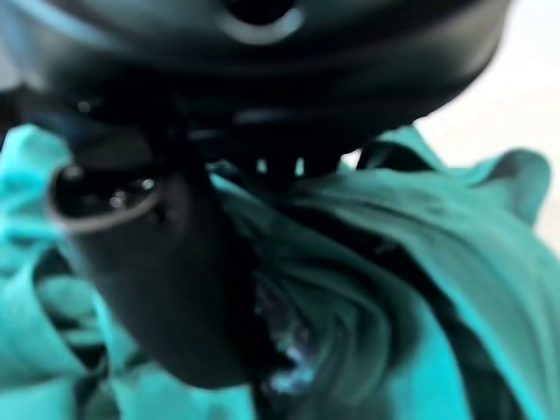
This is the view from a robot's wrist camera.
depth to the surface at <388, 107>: 2.2 in.
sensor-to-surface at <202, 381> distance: 2.6 in.
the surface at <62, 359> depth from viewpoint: 3.3 in.
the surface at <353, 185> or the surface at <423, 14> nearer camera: The surface at <423, 14>.
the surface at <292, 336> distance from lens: 2.8 in.
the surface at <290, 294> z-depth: 2.9 in.
